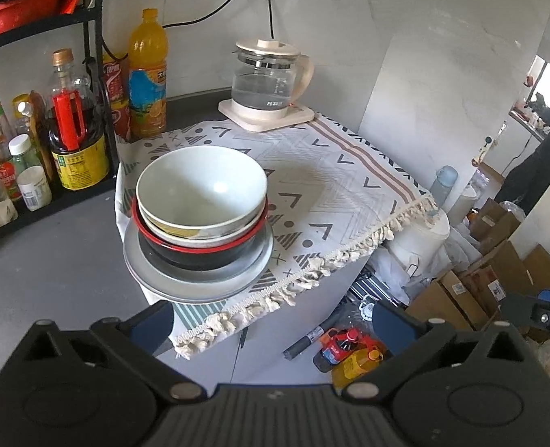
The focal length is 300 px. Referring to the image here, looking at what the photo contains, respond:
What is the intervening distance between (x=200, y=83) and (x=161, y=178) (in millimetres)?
456

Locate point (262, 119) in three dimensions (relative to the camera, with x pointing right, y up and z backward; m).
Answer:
(-0.030, 0.248, -0.694)

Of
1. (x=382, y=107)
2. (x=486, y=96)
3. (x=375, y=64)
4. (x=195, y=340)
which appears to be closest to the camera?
(x=195, y=340)

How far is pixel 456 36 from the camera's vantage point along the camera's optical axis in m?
0.853

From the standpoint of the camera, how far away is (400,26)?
1012mm

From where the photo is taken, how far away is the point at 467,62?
870 millimetres

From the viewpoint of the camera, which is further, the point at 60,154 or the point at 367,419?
the point at 60,154

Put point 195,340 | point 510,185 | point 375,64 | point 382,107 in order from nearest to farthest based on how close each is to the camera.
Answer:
point 195,340, point 375,64, point 382,107, point 510,185

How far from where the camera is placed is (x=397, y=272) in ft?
3.447

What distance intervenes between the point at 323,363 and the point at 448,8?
1470mm

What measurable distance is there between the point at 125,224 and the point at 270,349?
1.998 feet

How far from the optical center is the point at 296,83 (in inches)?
29.97

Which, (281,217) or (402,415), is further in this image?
(281,217)

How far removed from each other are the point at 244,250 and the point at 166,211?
0.361 ft

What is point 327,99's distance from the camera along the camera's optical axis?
1101 mm

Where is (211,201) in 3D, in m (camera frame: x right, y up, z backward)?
(-0.086, 0.030, -0.404)

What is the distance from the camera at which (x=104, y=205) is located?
0.466 meters

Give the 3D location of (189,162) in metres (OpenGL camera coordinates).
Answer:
(-0.116, 0.083, -0.394)

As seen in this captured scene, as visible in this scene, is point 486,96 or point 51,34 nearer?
point 51,34

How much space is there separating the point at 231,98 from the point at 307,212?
0.434 metres

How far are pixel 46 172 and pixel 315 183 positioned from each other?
20.26 inches

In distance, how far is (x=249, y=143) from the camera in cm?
65.4

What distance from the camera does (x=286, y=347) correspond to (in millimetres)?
1047
